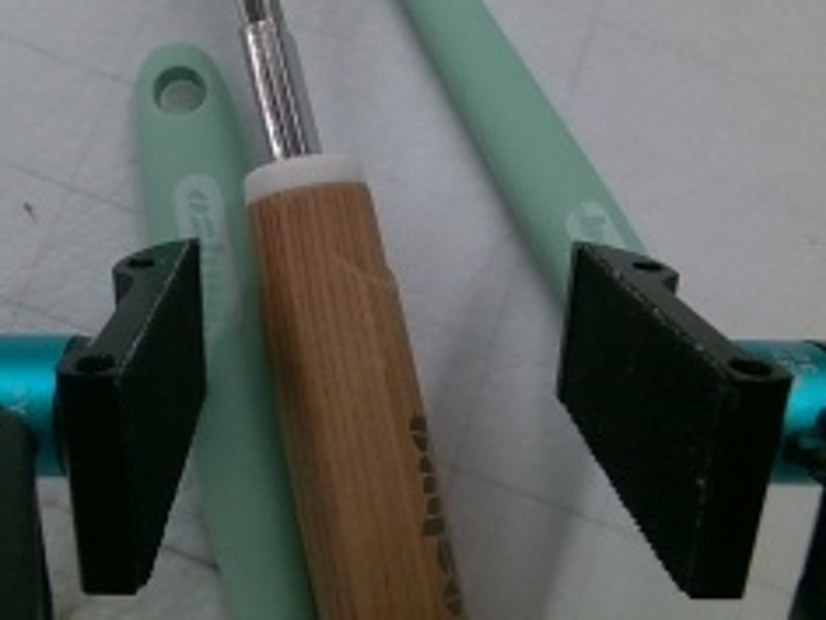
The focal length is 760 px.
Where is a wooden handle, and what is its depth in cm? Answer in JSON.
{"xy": [386, 586], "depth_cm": 9.1}
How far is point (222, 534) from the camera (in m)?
0.109
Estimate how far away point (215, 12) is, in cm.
12.6
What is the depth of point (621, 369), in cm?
8.1
